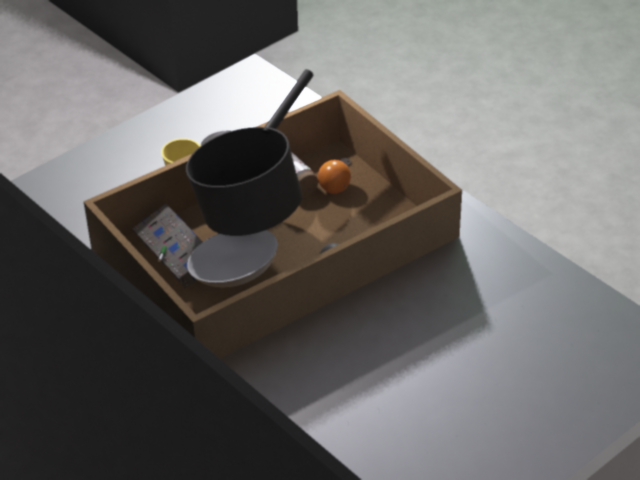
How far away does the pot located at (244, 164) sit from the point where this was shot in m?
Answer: 2.91m
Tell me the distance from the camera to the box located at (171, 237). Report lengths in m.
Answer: 2.85m
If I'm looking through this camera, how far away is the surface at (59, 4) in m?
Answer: 5.19m
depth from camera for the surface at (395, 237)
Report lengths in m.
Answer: 2.79m
